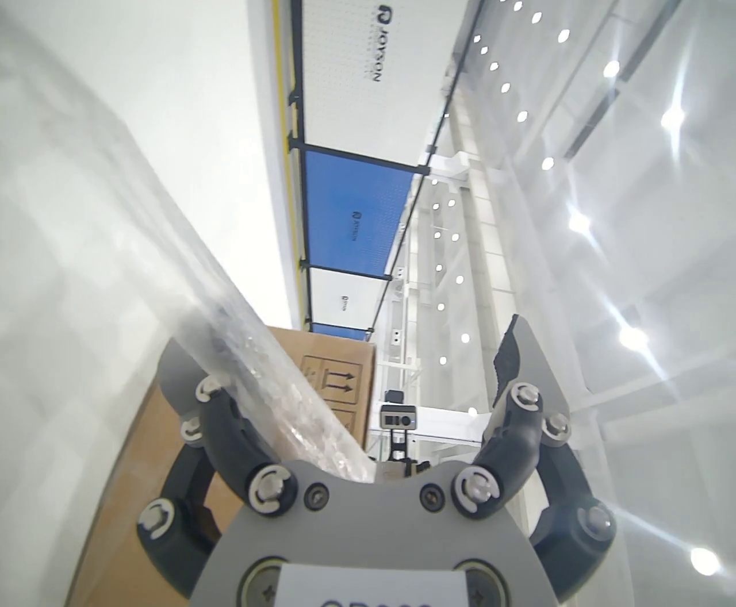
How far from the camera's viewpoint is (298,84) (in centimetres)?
188.6

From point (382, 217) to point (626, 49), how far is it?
4.07m

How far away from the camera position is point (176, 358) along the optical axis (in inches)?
3.23

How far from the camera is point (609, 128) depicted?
365.8 centimetres

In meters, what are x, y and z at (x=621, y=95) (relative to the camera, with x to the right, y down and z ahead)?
(3.360, -2.862, 3.377)

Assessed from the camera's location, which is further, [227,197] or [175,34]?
[227,197]

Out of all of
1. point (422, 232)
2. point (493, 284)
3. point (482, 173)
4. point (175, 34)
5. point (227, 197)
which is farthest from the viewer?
point (422, 232)

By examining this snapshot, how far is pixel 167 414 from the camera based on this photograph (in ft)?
0.61

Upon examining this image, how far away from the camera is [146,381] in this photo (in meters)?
0.19

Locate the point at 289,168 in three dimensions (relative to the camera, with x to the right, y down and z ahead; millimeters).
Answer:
(-734, -1170, 2315)

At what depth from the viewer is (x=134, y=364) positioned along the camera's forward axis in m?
0.18

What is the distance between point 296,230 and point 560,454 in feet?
10.05

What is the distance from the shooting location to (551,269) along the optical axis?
493.0 cm

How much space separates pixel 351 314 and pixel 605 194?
4.11m

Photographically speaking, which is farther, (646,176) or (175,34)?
(646,176)

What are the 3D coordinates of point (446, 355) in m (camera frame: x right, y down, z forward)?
(1.736, 1.243, 6.671)

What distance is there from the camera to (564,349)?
4.51 m

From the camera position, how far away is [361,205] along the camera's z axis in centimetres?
262.4

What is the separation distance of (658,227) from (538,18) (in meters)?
4.52

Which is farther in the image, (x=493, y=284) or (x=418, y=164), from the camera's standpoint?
(x=493, y=284)

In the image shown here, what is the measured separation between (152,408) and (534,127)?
675.6 cm

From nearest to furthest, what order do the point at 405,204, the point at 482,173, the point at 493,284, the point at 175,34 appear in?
the point at 175,34
the point at 405,204
the point at 493,284
the point at 482,173

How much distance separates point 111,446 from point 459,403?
6394 mm
